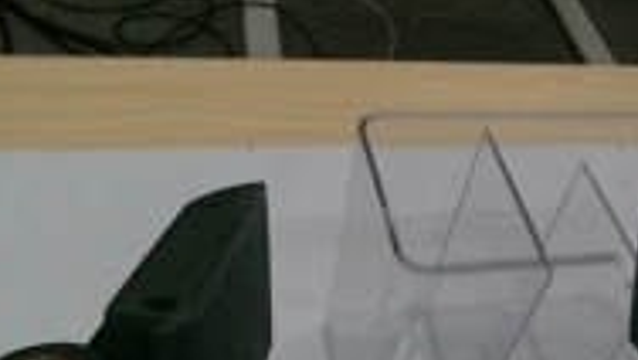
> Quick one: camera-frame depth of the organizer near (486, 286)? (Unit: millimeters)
Approximately 201 mm.
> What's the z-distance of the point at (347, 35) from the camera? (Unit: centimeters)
Close to 158.4 cm.
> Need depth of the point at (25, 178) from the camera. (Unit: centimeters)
Roughly 33.1 cm.
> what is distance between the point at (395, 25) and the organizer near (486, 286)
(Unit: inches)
Estimated: 58.6 in.
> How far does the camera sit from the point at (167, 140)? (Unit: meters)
Its depth is about 0.387 m.
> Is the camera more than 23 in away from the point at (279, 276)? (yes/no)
no
